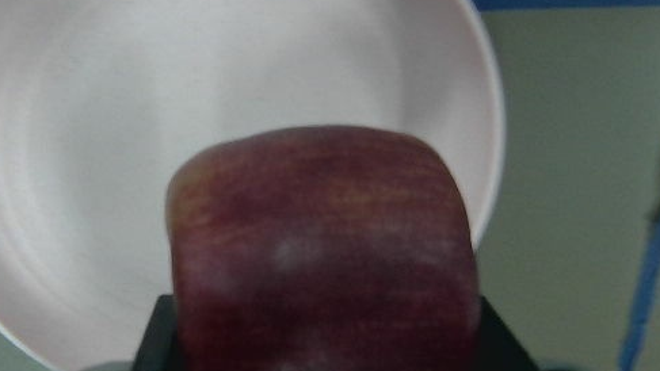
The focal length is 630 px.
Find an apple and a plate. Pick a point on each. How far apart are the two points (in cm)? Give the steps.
Apple: pixel (323, 259), depth ~ 12.3 cm
Plate: pixel (197, 6), depth ~ 21.7 cm
Difference across the image ~ 8.2 cm
Depth difference = 21.7 - 12.3 = 9.4 cm
Distance = sqrt(difference across the image**2 + depth difference**2) = sqrt(8.2**2 + 9.4**2) = 12.5 cm
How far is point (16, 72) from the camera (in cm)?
21.4
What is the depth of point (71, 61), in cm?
21.9
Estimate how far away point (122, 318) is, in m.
0.249
